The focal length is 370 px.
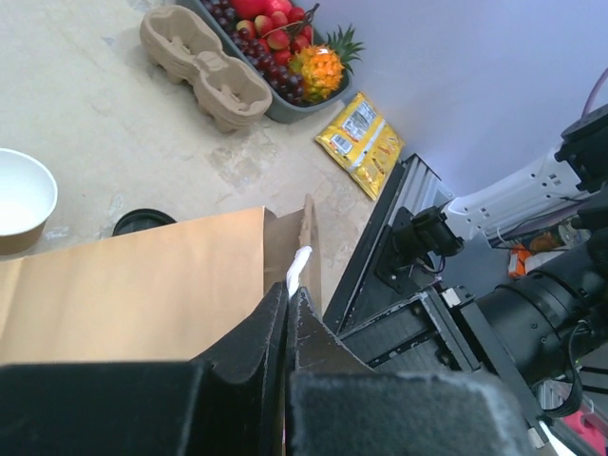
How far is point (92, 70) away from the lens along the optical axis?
52.6 centimetres

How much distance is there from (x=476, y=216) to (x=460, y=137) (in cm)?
34.8

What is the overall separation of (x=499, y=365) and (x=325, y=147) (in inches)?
23.19

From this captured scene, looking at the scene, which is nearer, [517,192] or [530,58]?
[517,192]

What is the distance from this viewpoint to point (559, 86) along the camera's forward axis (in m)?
0.702

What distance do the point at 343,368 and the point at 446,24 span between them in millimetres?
811

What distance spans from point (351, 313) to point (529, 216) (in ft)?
1.003

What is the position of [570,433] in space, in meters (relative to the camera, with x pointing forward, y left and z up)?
(0.752, -0.534, -0.416)

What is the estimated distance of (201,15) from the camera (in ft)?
2.022

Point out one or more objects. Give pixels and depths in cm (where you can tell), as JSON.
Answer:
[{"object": "tabletop", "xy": [114, 133], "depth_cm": 50.7}, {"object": "paper bag", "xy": [133, 285]}]

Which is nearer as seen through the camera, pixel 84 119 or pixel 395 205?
pixel 84 119

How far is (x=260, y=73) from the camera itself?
0.646m

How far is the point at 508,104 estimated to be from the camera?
2.498 feet

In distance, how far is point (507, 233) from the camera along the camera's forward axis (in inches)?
36.60

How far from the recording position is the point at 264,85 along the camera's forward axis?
1.984ft

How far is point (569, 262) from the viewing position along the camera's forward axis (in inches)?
8.88

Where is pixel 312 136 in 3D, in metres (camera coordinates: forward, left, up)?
(0.739, -0.004, 0.189)

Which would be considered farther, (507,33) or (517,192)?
(507,33)
